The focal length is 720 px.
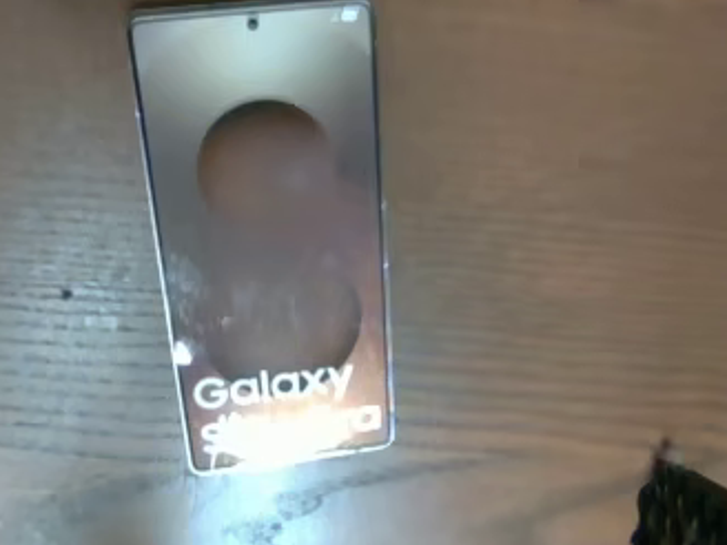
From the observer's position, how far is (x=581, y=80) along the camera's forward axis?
0.263 metres

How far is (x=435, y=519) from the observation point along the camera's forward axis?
12.23 inches

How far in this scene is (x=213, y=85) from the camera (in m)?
0.221

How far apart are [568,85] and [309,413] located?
15.1cm

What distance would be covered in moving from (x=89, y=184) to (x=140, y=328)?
0.178 feet

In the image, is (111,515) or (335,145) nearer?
(335,145)

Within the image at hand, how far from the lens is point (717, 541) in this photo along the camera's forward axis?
88mm

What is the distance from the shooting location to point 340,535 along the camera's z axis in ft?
0.990

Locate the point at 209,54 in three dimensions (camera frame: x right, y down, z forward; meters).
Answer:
(-0.048, -0.067, 0.217)

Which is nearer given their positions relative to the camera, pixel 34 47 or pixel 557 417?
pixel 34 47

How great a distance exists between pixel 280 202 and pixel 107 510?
5.45 inches

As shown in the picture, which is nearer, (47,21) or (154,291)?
(47,21)

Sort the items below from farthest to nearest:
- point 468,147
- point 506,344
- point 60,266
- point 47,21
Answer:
point 506,344, point 468,147, point 60,266, point 47,21

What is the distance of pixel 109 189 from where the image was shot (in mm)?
232

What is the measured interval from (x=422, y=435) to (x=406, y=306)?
0.057 metres

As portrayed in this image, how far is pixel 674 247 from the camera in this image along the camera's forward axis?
296mm

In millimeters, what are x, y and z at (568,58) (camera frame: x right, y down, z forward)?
(71, -75, 259)

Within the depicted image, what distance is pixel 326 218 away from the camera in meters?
0.249

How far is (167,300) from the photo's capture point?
0.788ft

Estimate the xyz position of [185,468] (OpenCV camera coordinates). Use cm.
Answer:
(-6.9, 7.5, 27.4)

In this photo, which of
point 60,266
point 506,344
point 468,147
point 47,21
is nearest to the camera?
point 47,21

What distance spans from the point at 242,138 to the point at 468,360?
12.6cm

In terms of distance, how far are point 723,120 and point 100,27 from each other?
0.748ft
